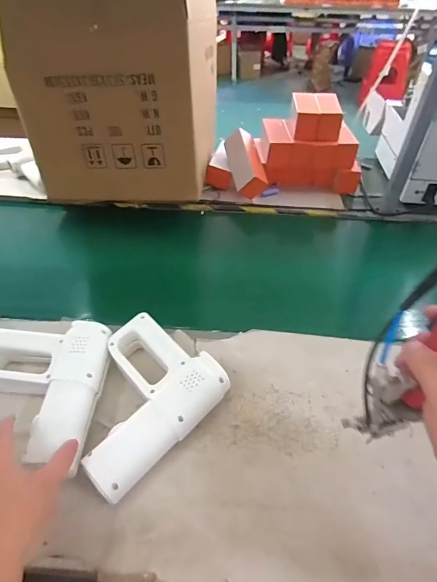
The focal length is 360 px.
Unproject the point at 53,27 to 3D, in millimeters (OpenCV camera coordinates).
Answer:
(-297, -475, 664)

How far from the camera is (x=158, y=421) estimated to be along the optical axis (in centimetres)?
46.0

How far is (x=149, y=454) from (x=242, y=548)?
0.15 metres

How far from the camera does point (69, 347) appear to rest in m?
0.53

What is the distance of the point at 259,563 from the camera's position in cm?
40.0

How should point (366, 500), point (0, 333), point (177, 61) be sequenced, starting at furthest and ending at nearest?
point (177, 61), point (0, 333), point (366, 500)

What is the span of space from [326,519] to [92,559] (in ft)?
0.91

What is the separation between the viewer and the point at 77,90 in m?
0.73

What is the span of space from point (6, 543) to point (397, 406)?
381 millimetres

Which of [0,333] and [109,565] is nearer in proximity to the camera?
[109,565]

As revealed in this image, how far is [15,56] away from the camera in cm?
69.0

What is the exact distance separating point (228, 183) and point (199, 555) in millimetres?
815

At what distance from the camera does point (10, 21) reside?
2.152ft

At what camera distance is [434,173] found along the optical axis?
0.94 meters

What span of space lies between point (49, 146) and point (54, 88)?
117 millimetres

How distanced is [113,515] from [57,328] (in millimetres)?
319

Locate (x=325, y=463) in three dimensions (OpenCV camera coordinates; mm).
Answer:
(144, 231, 482)

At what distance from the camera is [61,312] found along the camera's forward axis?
2.632ft

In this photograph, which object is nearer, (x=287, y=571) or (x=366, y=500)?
(x=287, y=571)

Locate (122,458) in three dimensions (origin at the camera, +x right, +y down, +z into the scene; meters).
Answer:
(-0.114, 0.200, 0.431)

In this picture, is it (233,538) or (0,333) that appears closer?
(233,538)

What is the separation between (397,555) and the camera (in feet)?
1.34

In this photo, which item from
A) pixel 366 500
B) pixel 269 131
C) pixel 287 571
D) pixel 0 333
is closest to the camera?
pixel 287 571
